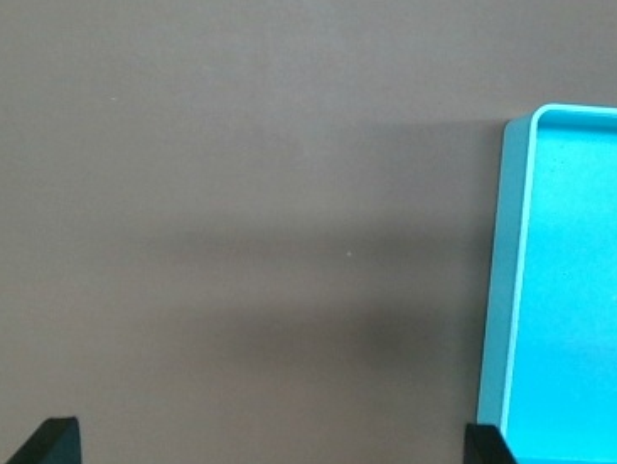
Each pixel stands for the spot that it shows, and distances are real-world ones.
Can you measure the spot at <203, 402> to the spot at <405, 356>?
It's about 18.2 centimetres.
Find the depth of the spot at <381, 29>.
I'd say 53.1 centimetres.
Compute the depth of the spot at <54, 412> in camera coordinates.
It's roughly 58.7 centimetres from the lens.
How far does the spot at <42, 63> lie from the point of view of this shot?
It's about 53.9 centimetres away.
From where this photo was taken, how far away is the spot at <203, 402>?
It's roughly 58.3 centimetres from the lens.
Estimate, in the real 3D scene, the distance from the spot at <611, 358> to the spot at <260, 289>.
That's roughly 31.3 centimetres.
